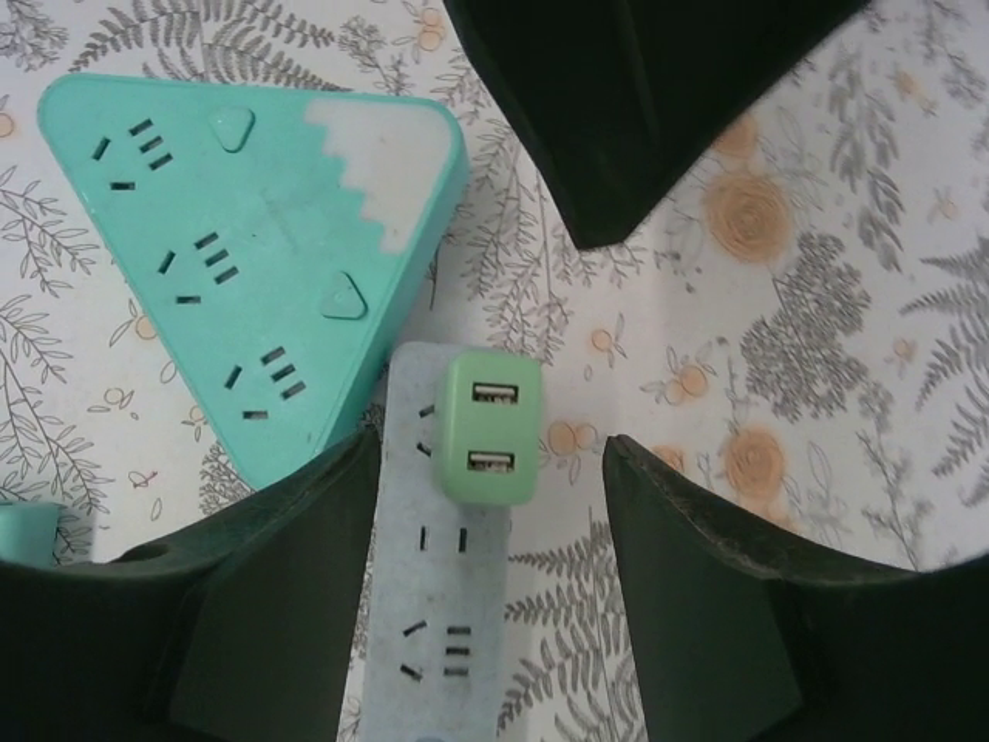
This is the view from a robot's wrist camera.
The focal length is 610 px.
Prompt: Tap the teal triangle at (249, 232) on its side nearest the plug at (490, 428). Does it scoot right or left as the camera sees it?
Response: left

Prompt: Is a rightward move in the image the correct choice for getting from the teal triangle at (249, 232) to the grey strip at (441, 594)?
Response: yes

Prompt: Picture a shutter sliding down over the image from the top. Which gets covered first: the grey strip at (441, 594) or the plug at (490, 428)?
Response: the plug

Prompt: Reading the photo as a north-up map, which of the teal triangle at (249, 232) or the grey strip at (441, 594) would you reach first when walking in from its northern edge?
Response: the teal triangle

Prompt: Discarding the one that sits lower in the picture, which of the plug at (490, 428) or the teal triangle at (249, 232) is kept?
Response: the teal triangle

